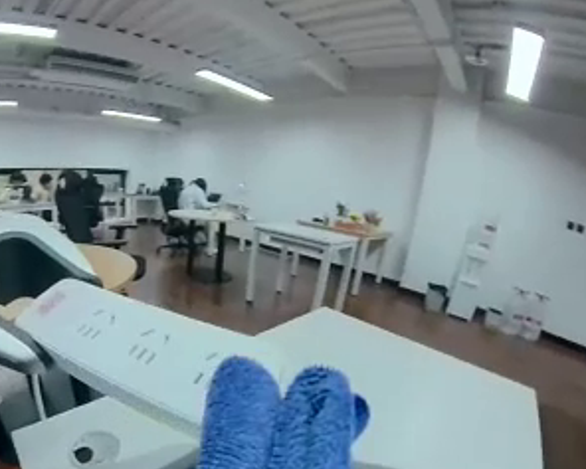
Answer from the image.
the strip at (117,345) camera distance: 0.13 m
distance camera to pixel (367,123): 4.00 m
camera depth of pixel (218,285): 3.22 m
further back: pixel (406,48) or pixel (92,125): pixel (92,125)
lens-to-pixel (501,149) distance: 3.14 m
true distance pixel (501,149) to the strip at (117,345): 4.04 m
